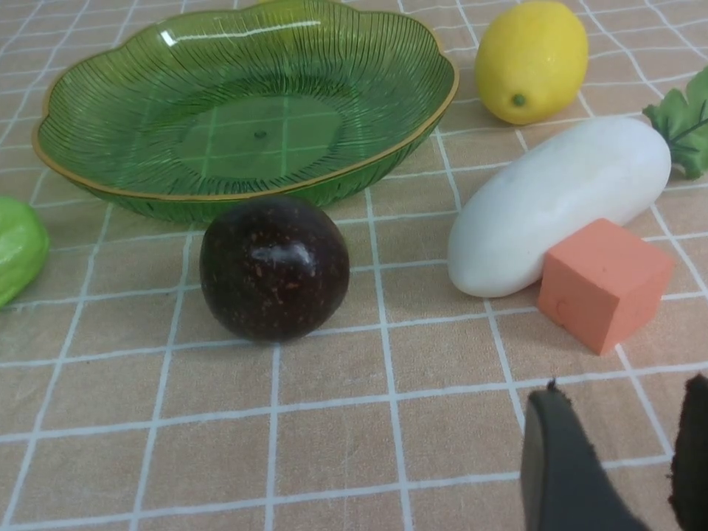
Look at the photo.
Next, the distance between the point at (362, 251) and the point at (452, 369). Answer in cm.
About 8.8 cm, straight-line.
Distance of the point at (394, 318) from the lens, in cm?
Maybe 30.3 cm.
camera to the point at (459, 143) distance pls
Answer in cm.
Estimated at 40.8 cm.
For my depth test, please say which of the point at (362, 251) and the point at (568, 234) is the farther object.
The point at (362, 251) is further.
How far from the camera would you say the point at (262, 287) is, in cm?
25.8 cm, roughly.
